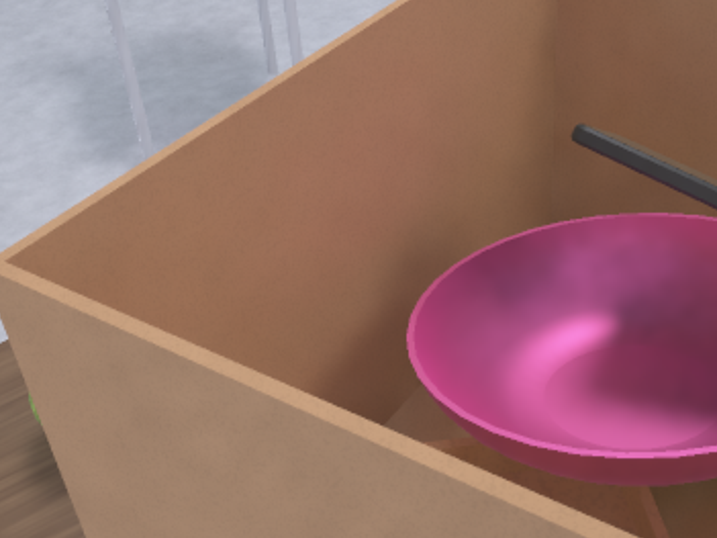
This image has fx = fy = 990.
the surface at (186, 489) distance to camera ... 0.294 m
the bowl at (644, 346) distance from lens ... 0.461 m
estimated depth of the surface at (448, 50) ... 0.479 m
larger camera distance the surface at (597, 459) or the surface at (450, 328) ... the surface at (450, 328)
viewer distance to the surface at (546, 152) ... 0.609 m
